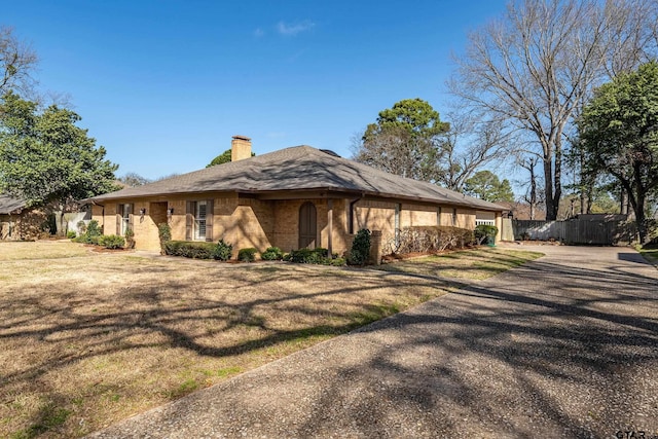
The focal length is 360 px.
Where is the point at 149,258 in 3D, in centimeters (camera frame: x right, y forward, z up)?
(-668, 1332, -145)

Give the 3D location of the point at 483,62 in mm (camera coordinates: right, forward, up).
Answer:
(12296, 28438, 12500)

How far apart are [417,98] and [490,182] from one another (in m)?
20.5

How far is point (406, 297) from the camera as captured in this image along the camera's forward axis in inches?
270

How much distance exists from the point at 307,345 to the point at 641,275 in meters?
10.8

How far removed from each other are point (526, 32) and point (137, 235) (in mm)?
29557

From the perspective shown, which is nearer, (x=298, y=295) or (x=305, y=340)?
(x=305, y=340)

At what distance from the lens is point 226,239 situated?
13086 millimetres

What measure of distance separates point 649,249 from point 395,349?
22.3 m

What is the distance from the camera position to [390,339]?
4535mm

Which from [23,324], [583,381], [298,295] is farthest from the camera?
[298,295]

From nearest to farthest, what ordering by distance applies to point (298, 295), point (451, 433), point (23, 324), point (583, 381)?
point (451, 433)
point (583, 381)
point (23, 324)
point (298, 295)

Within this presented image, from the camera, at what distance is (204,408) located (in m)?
2.83

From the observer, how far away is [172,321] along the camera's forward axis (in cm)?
520

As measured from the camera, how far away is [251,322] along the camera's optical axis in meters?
5.19

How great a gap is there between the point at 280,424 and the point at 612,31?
32.6 m

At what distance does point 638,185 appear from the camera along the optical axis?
20.7 metres

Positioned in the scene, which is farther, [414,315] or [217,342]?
[414,315]

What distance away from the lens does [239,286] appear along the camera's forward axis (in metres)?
7.79

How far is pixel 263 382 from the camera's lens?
330 cm

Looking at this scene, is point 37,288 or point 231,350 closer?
point 231,350

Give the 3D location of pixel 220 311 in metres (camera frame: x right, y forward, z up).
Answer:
(-1.75, 5.76, -1.47)

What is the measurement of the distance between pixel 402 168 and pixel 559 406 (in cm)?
3367
